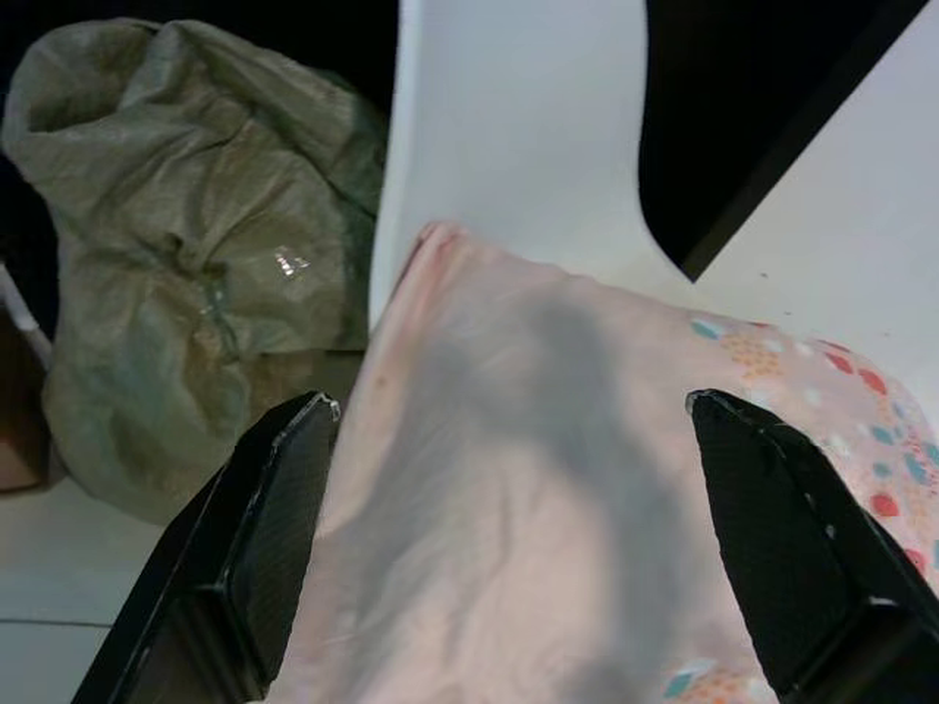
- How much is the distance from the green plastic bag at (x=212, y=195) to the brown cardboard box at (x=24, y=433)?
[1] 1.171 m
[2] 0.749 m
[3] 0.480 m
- [3]
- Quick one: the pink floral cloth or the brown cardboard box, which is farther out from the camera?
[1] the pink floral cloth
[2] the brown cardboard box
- [2]
